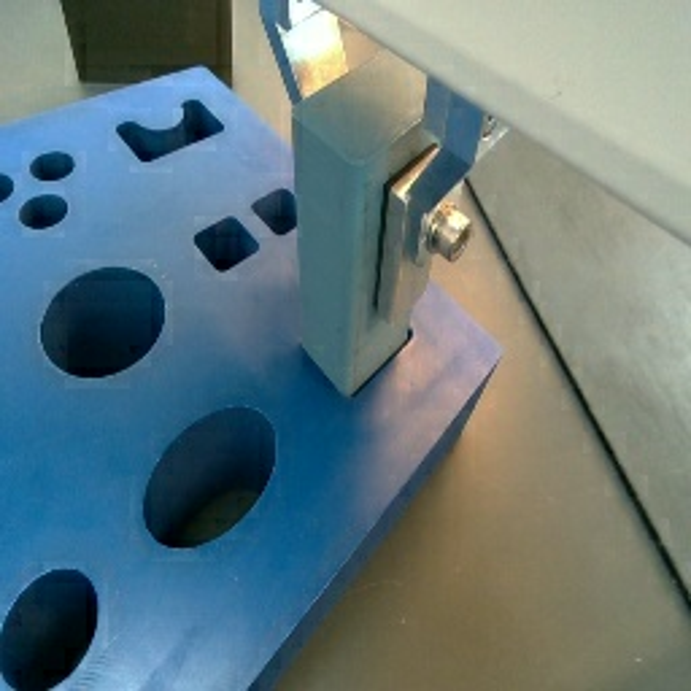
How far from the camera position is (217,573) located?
4.87 inches

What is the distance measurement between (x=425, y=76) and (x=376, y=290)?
0.161ft

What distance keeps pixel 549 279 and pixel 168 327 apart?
0.775ft

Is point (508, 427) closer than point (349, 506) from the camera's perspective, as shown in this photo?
No

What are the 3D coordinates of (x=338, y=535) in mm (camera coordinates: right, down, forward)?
(0, 45, 135)

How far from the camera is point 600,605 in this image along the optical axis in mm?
189

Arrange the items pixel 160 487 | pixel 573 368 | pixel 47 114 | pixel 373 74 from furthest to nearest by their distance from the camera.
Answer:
pixel 573 368 > pixel 47 114 > pixel 160 487 > pixel 373 74

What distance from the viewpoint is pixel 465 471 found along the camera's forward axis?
21.3cm

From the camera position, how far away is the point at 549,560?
0.196m

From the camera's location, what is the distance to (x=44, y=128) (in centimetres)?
21.5

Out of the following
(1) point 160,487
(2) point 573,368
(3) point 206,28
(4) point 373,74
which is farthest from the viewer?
(3) point 206,28

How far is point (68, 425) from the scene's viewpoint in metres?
0.140

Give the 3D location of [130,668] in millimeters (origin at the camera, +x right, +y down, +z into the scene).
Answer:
(-53, 62, 108)

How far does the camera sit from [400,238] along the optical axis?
0.117 meters

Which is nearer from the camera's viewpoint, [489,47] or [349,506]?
[489,47]

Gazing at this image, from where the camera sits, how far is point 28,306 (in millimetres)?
160

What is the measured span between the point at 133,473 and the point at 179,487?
0.91 inches

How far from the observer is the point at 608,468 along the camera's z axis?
22.8cm

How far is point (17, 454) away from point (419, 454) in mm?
133

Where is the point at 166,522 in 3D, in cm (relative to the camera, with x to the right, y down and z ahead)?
(-6.3, 4.8, 15.4)

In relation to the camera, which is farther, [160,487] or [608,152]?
[160,487]

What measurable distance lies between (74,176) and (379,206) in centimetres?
16.6

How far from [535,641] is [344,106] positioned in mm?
176
